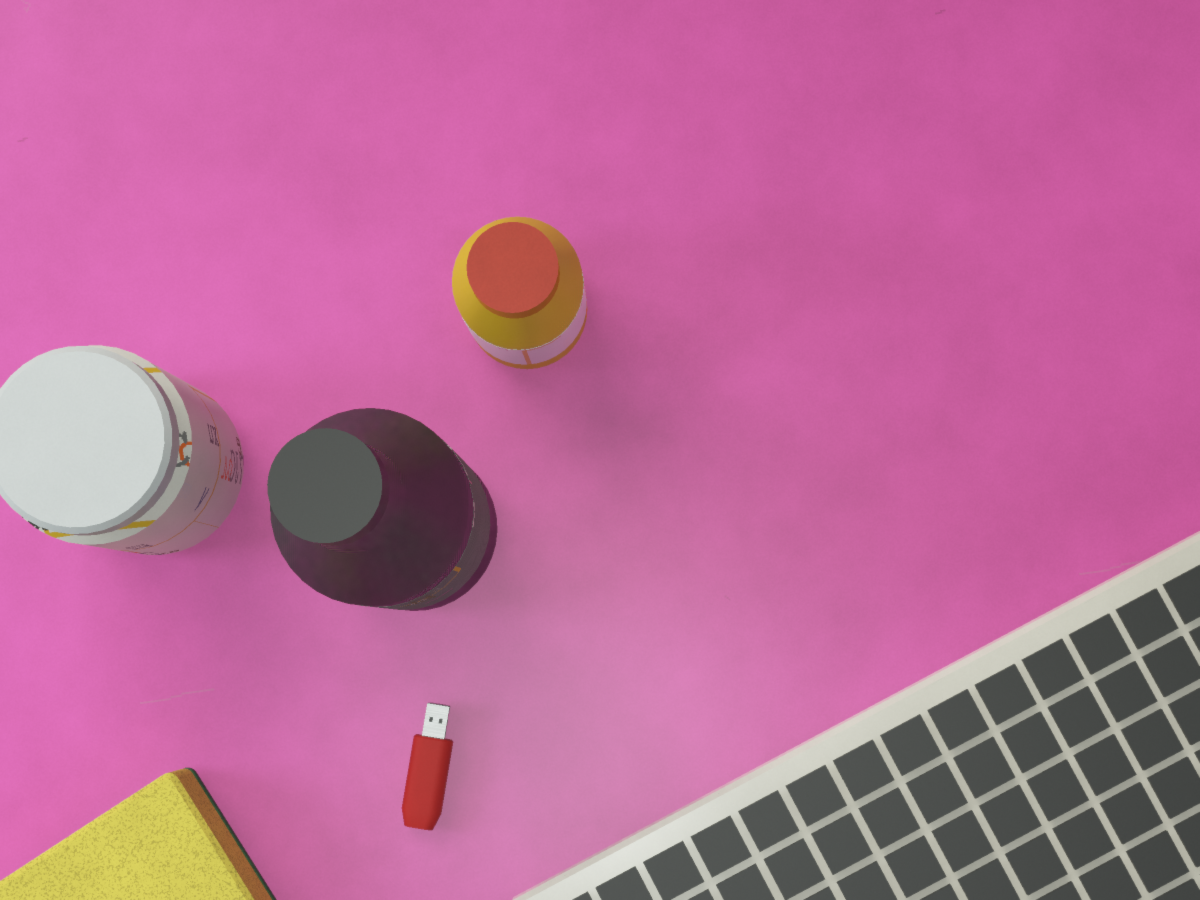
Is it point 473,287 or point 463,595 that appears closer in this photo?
point 473,287

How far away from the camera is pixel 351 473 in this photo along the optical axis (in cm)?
57.1

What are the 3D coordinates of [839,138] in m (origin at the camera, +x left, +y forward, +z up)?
(-0.088, 0.811, 0.115)

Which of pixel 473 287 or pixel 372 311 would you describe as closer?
pixel 473 287

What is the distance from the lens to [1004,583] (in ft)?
2.611

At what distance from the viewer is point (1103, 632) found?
77.7 centimetres

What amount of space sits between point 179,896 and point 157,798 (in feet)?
0.113

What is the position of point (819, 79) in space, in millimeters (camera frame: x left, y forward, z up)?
(-81, 813, 137)

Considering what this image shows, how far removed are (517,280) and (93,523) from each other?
0.510ft

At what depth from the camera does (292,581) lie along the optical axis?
2.626 feet

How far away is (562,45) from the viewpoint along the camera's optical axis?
32.11 inches

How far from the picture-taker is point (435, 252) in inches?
31.88

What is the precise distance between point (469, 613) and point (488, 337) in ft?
0.372

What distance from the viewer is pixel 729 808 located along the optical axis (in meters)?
0.777

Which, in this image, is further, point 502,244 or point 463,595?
point 463,595

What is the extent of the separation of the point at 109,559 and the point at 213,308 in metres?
0.099

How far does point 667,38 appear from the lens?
81.5 centimetres

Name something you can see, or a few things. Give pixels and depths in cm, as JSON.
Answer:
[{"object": "bottle", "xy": [521, 292], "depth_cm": 71.4}, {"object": "plug", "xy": [428, 770], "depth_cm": 78.2}]
